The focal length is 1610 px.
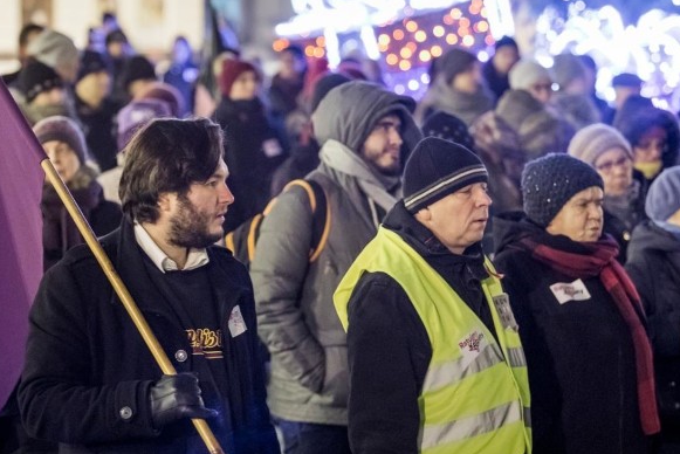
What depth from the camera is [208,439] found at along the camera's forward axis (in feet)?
14.4

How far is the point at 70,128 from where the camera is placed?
715cm

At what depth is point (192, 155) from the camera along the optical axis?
4596 mm

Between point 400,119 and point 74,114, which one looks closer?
point 400,119

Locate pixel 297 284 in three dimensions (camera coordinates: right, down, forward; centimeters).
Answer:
(-17, 23, 642)

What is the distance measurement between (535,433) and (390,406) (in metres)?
0.97

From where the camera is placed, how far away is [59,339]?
4.43 m

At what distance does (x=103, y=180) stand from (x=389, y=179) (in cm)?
209

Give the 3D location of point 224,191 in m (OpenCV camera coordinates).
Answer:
(-0.34, -0.10, 4.67)

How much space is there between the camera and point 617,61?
14.6 metres

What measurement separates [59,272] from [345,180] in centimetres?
226

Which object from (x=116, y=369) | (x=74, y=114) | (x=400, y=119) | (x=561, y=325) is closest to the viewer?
(x=116, y=369)

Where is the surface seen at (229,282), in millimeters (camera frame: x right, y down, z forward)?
(-321, 162, 4680)

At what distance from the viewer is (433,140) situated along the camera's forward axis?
5427 millimetres

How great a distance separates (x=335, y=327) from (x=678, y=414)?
1.47m

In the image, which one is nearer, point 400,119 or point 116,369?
point 116,369

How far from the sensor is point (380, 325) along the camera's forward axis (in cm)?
503

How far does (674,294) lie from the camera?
22.1 feet

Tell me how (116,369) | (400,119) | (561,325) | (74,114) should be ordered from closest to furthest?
1. (116,369)
2. (561,325)
3. (400,119)
4. (74,114)

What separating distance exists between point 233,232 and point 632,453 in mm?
2661

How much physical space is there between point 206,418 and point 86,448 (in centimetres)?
37

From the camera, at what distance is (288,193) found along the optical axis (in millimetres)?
6578
